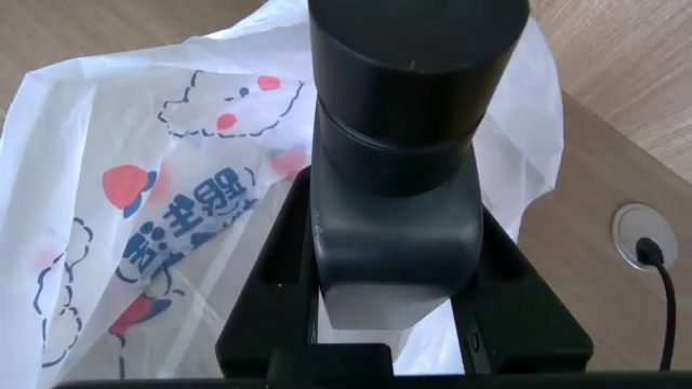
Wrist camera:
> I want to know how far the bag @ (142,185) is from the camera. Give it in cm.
19.7
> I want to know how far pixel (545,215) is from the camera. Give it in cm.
28.8
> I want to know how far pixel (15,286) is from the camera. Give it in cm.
13.4
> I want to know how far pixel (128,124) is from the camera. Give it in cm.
17.6
